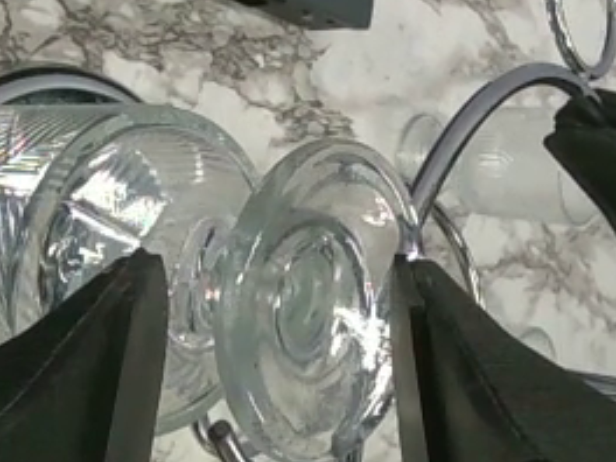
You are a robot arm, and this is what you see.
| the point at (512, 372) distance from lens | 9.5cm |
| the point at (386, 19) to the point at (113, 10) straight line | 20.7cm |
| camera depth of the point at (484, 402) | 8.7cm |
